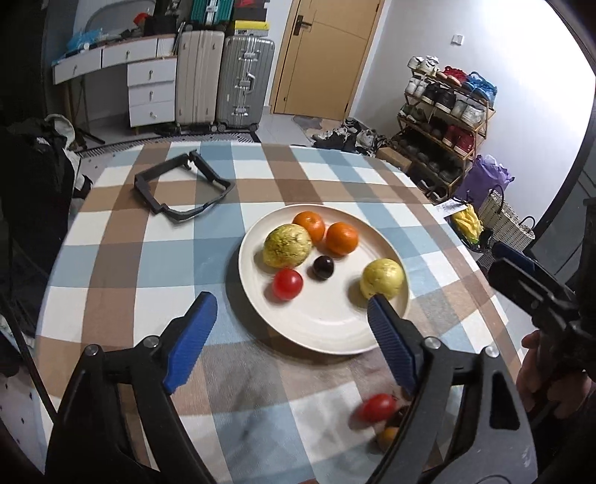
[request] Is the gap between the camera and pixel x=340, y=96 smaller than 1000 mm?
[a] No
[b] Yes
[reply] a
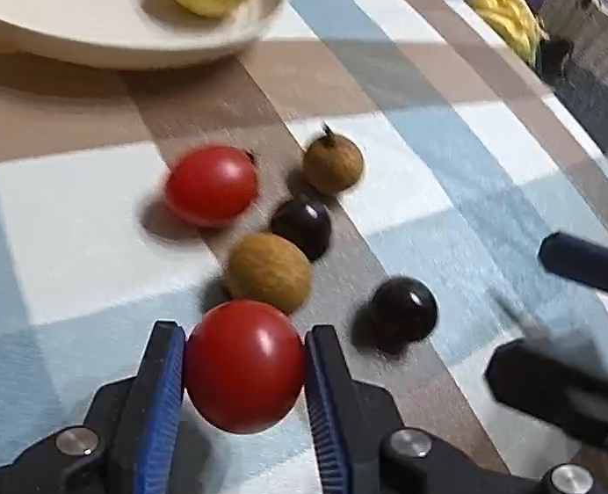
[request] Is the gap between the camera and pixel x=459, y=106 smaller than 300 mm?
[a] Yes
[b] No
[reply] b
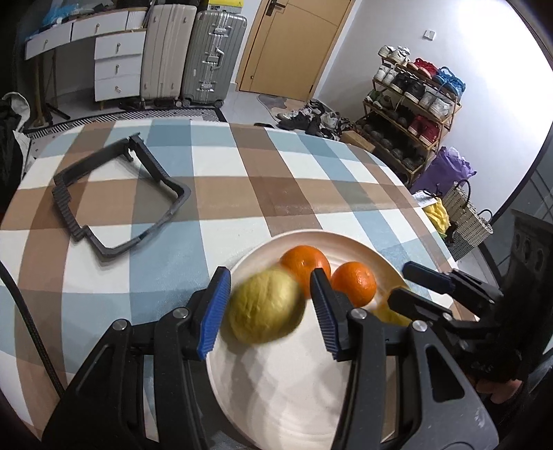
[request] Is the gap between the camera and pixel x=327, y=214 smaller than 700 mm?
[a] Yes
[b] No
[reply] a
